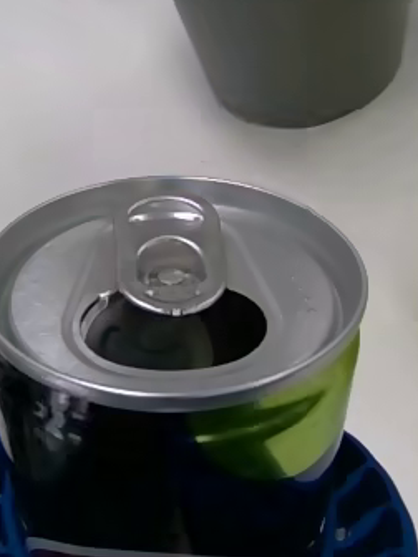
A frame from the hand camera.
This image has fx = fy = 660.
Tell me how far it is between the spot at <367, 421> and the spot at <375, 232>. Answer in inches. 4.8 inches
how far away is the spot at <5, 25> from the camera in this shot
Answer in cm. 61.0 centimetres
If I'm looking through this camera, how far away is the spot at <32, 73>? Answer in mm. 565 millimetres
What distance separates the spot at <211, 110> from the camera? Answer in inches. 19.8 inches
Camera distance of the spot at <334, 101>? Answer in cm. 45.7 centimetres
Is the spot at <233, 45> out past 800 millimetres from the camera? no
